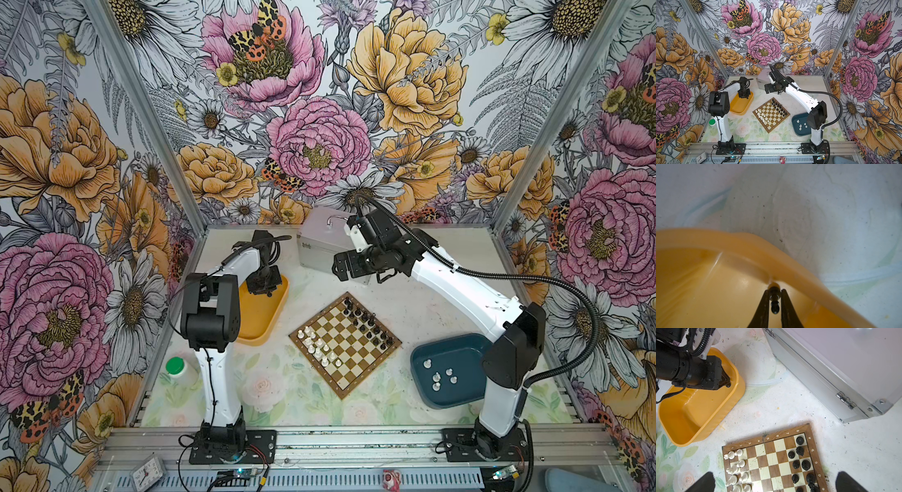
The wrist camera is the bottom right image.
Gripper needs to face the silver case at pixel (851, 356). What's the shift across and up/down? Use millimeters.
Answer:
Right: 99 mm and up: 70 mm.
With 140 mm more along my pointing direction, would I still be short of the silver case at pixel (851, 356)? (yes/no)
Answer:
No.
